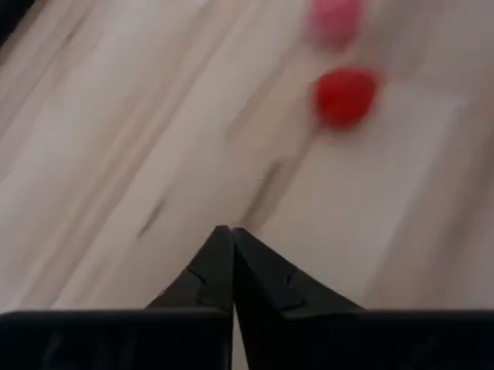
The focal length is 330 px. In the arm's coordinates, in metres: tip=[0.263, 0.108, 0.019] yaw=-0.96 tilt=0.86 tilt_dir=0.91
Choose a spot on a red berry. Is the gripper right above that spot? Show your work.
Red berry: pixel (347, 86)
Going straight down, the gripper lands at: (249, 267)
Offset right in the image ≈ 0.047 m
Offset up in the image ≈ 0.061 m
Image right, in the arm's axes = (cos(yaw), sin(yaw)) = (cos(-0.96), sin(-0.96)) = (0.574, -0.819)
Image up, in the arm's axes = (-sin(yaw), cos(yaw)) = (0.819, 0.574)
Move = offset right · image right + offset up · image up = 0.047 · (0.574, -0.819) + 0.061 · (0.819, 0.574) = (0.077, -0.003) m
New position = tip + move = (0.263, 0.108) + (0.077, -0.003) = (0.340, 0.105) m
Distance to move = √(0.077² + (-0.003)²) = 0.077 m
Lined up (within 0.02 m)? 0.077 ≥ 0.02, so no
